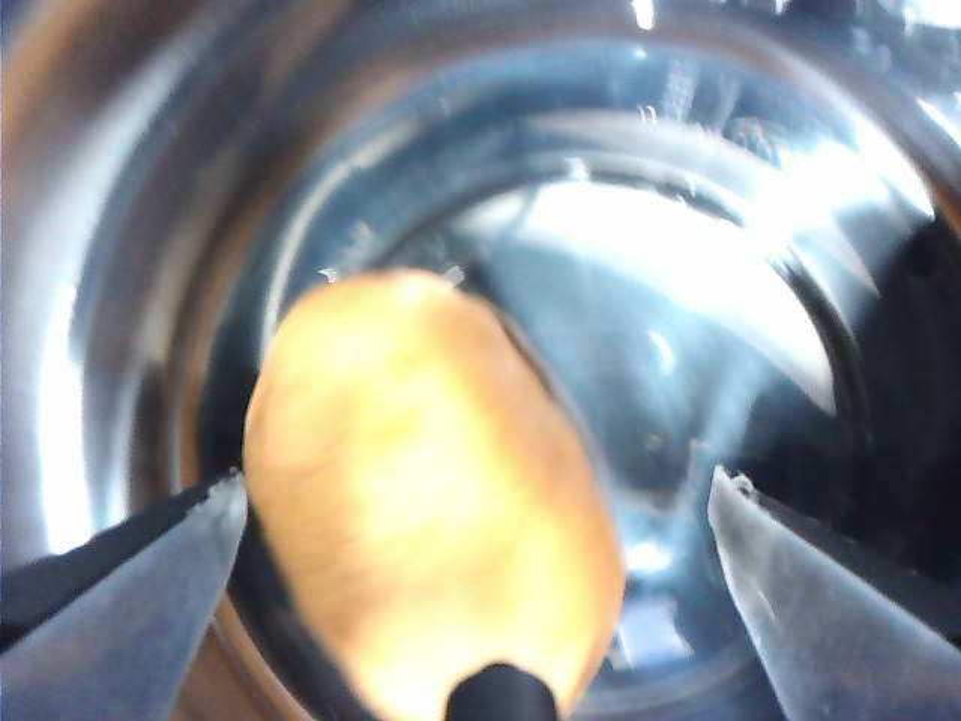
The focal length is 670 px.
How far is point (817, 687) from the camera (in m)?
0.09
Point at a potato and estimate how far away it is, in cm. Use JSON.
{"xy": [428, 497], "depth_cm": 10.0}
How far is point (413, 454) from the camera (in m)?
0.10
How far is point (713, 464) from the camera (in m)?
0.18
